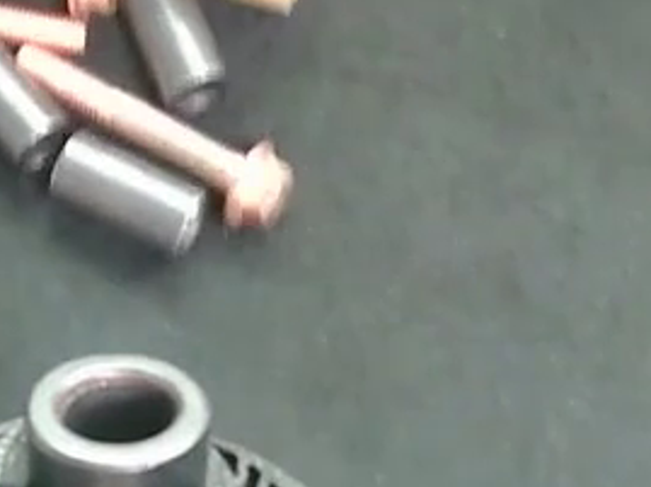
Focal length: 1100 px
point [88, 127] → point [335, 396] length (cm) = 8.9
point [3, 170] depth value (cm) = 26.6
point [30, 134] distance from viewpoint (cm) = 25.5
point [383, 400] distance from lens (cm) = 26.0
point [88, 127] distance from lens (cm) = 26.8
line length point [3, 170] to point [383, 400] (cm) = 10.8
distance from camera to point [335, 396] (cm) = 25.9
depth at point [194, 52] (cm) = 26.8
